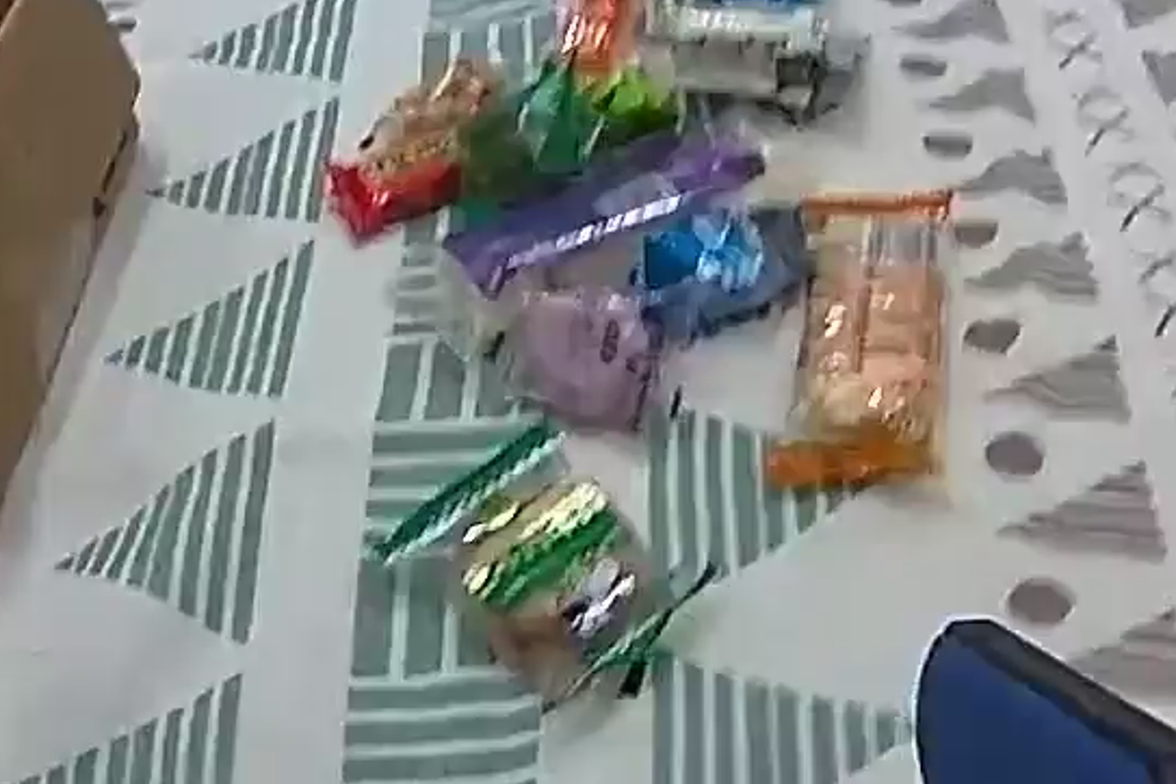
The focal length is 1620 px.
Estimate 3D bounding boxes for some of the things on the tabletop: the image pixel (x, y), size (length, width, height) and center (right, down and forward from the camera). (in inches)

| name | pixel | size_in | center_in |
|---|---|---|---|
| orange snack packet | [871, 382] | [4.0, 1.8, 1.0] | [3.3, -0.6, 18.9] |
| purple snack packet | [585, 358] | [1.6, 1.2, 1.4] | [0.0, -0.2, 18.8] |
| blue snack packet | [704, 271] | [2.2, 1.1, 1.4] | [1.6, -1.4, 19.6] |

